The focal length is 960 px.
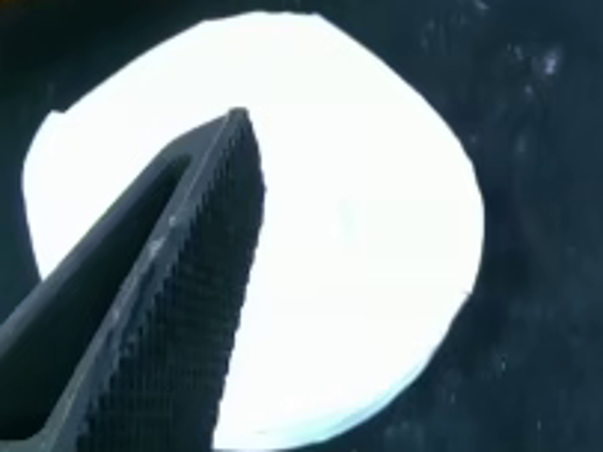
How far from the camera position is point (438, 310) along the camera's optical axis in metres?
0.229

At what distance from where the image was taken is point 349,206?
0.766 feet

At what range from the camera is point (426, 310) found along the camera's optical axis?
0.229 metres

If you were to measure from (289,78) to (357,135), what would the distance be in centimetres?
2.2

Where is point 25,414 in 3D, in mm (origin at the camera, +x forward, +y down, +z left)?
(89, 15, 22)

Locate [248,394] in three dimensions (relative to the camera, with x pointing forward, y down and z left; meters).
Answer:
(0.230, 0.038, 0.010)

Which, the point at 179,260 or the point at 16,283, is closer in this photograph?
the point at 179,260

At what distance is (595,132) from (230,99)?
0.104 m

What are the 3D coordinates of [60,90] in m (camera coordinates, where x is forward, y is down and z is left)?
(0.271, -0.036, 0.060)

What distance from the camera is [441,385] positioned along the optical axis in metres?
0.251

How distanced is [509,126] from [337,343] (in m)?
0.083

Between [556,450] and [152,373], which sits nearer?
[152,373]

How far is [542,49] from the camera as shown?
0.273 meters

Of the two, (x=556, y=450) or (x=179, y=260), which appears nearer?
(x=179, y=260)

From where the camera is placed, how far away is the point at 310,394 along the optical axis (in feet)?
0.757

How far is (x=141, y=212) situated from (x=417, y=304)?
133mm

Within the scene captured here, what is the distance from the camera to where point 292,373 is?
23.0 centimetres

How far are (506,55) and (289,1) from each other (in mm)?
64

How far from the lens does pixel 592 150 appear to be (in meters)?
0.265

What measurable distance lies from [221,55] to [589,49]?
4.26 inches

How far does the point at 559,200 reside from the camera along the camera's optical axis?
262 millimetres
